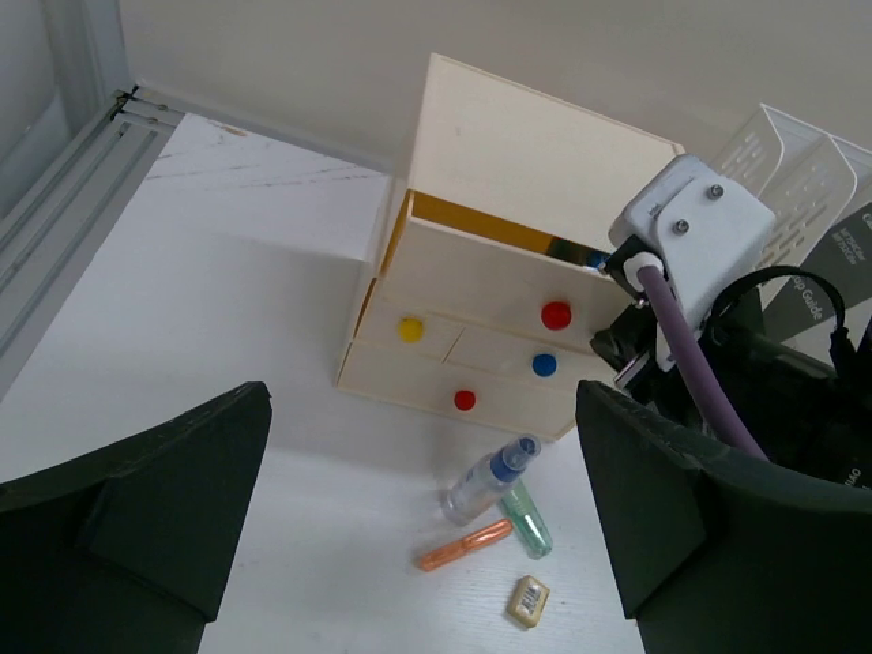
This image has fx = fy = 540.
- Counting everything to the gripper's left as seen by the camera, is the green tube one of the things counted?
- no
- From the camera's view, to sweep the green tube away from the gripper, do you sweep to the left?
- no
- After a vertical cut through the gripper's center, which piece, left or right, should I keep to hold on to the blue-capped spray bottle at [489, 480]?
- right
